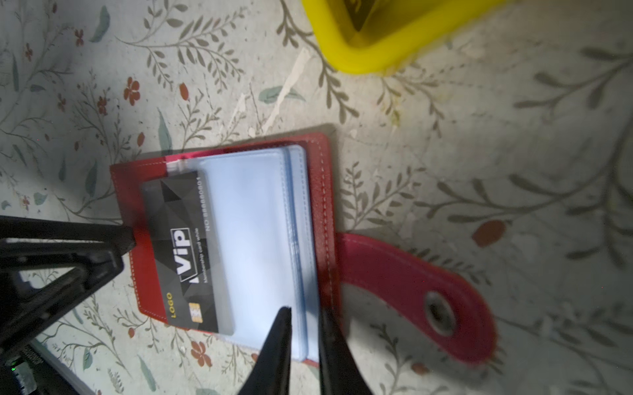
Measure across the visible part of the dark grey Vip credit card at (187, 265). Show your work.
Real size ≈ 8.0 cm
Endpoints: (169, 177), (201, 330)
Size in pixels = √((201 - 169)² + (330 - 177)²) = 156 px
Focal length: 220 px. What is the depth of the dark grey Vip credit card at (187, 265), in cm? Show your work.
Distance = focal length · real size / size in pixels = 220 · 8.0 / 156 = 11.3 cm
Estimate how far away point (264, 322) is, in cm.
10.8
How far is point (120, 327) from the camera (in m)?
0.18
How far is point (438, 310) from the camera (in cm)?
8.6
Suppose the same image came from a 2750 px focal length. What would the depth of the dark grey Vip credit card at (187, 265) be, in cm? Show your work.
Distance = focal length · real size / size in pixels = 2750 · 8.0 / 156 = 141.0 cm
